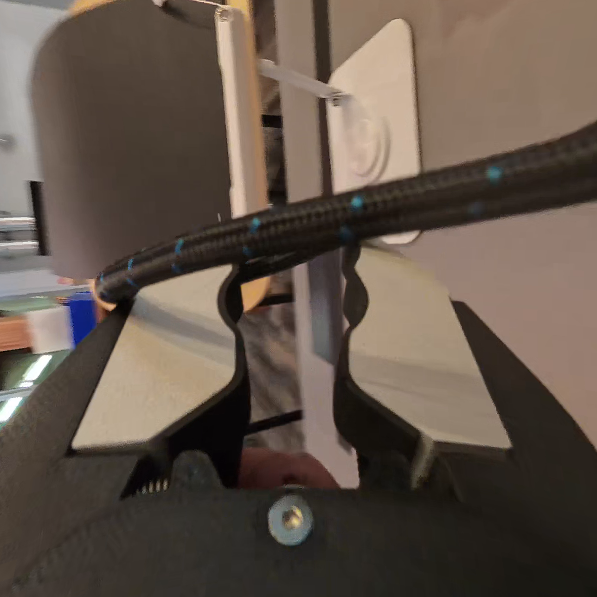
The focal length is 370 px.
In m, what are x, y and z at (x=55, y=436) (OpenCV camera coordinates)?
(-0.041, 0.022, 0.065)

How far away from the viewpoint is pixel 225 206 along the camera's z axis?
34.0 centimetres

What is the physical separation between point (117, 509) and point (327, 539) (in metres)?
0.03

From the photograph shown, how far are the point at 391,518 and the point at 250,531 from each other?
0.061ft

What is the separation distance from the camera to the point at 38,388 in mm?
74

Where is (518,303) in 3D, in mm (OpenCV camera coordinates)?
(169, 0, 291)

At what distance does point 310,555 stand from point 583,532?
0.04m

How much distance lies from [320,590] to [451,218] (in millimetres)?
54

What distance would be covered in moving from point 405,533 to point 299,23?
2.167 ft

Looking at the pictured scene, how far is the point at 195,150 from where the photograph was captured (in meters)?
0.34

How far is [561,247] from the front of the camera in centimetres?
25.3

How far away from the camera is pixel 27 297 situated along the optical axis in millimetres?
3600

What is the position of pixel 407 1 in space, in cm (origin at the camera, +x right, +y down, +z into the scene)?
(10.5, -29.0, 33.3)

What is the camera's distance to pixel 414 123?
0.35 metres

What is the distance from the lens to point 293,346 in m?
2.72

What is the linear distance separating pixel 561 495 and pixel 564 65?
281mm

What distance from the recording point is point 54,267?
50.8 centimetres

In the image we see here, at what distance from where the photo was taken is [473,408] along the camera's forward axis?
0.07 metres
